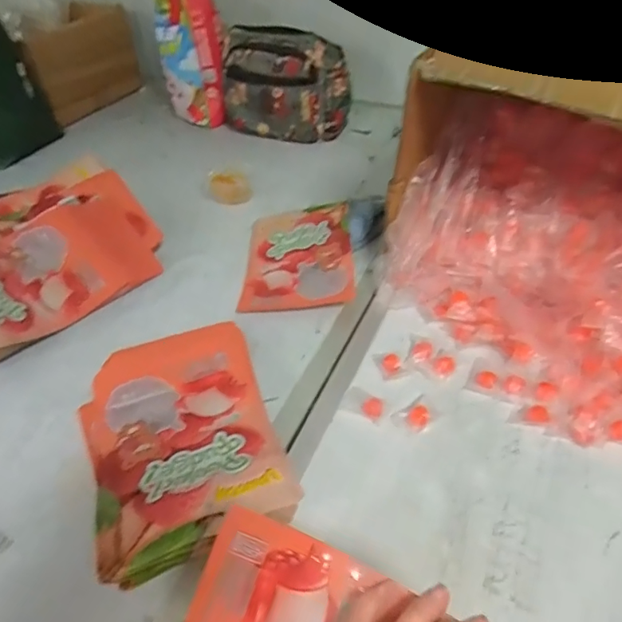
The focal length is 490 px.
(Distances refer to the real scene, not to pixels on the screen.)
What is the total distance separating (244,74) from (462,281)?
27.22 inches

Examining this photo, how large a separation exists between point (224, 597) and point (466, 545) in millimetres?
220

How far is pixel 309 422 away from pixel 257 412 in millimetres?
57

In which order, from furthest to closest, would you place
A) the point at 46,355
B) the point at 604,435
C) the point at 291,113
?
the point at 291,113, the point at 46,355, the point at 604,435

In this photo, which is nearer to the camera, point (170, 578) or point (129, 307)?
point (170, 578)

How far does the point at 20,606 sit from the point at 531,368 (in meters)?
0.551

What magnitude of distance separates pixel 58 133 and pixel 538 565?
4.093 feet

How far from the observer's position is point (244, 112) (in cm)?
103.0

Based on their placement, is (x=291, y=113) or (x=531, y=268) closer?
(x=531, y=268)

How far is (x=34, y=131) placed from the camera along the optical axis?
3.451 feet

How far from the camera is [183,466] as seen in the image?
449mm

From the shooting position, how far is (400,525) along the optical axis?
1.452 ft

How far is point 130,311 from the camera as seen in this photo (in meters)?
0.673

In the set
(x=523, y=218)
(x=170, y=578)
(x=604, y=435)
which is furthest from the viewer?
(x=523, y=218)

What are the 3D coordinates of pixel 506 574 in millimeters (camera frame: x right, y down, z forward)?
(164, 221, 407)

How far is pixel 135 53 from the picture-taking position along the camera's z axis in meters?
1.249

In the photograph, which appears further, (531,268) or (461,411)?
(531,268)

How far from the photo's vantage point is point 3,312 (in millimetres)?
599

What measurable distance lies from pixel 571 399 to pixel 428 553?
21.7 centimetres

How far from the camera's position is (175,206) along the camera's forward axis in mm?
1355

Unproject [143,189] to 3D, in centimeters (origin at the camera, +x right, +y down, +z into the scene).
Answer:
(-44.5, -32.4, 129.5)

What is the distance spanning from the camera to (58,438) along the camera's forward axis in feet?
1.759

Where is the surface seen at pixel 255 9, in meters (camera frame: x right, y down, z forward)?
(-0.148, -0.804, 1.298)
